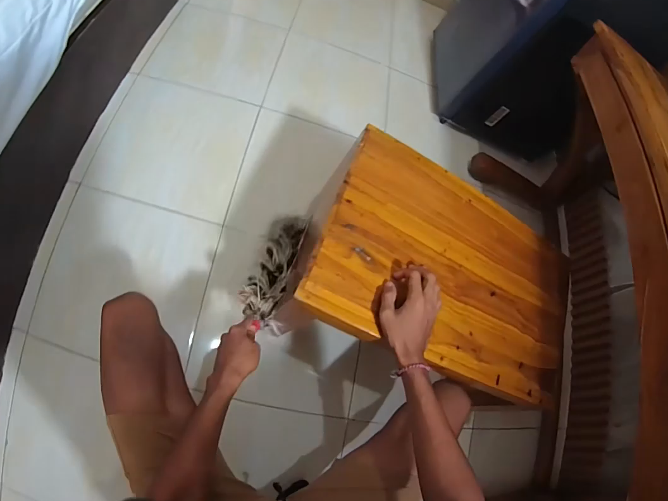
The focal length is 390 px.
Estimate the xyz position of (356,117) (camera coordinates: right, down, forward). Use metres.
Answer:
(0.077, -0.429, 1.204)

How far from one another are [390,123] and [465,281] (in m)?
0.713

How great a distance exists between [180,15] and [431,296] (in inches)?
49.65

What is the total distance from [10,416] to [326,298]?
2.600 ft

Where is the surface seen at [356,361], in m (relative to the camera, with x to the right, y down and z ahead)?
(0.059, 0.280, 0.950)

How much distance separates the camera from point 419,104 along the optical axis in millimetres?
1317

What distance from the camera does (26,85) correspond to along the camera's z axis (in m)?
0.472

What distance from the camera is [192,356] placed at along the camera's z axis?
2.652 feet

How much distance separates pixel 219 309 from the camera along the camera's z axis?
866 mm

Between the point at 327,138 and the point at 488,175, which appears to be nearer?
the point at 327,138

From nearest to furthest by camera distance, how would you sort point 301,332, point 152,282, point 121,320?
point 121,320
point 152,282
point 301,332

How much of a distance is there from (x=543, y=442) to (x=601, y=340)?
375 mm

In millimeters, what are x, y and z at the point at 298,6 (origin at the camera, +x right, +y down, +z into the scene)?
(-132, -994, 1357)

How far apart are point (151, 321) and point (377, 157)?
492 mm

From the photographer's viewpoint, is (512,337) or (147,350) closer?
(147,350)

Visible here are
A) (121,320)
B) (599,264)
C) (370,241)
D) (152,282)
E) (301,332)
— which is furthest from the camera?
(599,264)

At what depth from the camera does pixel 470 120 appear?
1.289m

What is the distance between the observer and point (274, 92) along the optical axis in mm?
1137

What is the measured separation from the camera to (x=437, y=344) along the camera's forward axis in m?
0.631

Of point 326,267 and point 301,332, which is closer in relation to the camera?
point 326,267

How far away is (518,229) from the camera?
2.505 ft

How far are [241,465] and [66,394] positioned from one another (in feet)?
1.405

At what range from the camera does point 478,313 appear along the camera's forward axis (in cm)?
68.1
